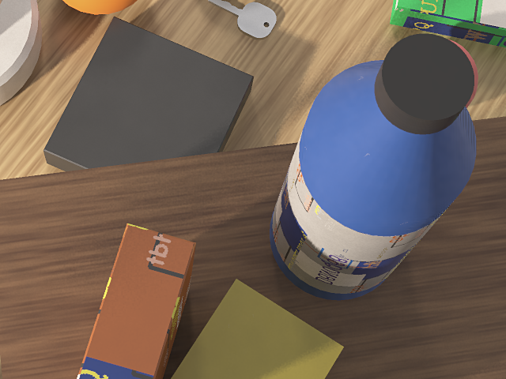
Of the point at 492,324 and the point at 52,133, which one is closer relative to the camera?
the point at 492,324

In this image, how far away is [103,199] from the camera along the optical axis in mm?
540

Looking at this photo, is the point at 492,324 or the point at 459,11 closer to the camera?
the point at 492,324

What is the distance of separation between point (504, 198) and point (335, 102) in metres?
0.184

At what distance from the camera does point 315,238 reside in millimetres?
459

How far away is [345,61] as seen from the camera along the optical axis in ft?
2.605

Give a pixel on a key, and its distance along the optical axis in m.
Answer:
(251, 18), 0.794 m

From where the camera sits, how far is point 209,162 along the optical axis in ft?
1.803

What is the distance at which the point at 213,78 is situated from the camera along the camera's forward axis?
29.61 inches

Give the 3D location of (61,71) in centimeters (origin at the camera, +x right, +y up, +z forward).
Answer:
(-13.1, 8.1, 77.4)

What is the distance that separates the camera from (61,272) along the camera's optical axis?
0.527 m

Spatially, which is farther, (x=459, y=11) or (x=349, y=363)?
(x=459, y=11)

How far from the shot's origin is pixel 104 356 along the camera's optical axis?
16.97 inches

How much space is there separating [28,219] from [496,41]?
0.404 metres

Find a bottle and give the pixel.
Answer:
(375, 167)

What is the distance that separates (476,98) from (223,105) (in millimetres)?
182

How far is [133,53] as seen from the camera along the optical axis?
2.469 feet

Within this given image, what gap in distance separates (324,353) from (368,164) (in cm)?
11.3

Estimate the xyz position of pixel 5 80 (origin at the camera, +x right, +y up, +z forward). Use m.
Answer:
(-0.160, 0.070, 0.734)
